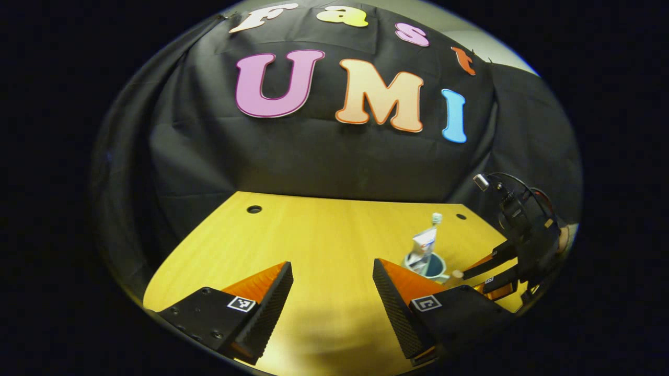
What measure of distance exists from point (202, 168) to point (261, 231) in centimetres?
37.9

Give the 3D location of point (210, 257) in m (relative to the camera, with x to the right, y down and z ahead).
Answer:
(-0.271, 0.165, 0.264)

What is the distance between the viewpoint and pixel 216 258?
26.9cm

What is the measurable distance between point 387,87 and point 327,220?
56.4 cm

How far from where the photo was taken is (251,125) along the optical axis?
0.472m

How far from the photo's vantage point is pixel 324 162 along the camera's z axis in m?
0.570

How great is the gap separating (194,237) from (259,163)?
0.353 meters

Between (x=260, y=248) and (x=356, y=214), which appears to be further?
(x=356, y=214)

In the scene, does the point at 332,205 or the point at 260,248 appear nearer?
the point at 260,248

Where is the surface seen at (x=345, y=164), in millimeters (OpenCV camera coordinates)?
(40, -107, 583)

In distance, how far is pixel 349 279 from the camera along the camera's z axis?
288 mm

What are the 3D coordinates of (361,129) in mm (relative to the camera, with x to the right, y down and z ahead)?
(94, -242, 532)

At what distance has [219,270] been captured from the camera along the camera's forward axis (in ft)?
0.797

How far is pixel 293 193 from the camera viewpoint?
611 millimetres

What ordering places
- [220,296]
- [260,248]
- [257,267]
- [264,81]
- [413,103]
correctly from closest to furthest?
[220,296] → [257,267] → [260,248] → [264,81] → [413,103]

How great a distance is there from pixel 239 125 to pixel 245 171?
0.624 ft

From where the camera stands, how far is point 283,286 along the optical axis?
110mm

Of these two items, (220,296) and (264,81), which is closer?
(220,296)

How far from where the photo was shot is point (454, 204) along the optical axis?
2.377 ft

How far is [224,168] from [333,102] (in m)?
0.469

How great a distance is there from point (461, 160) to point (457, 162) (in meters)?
0.039

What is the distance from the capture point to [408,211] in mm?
605

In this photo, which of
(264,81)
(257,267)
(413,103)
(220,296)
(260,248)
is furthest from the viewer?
(413,103)
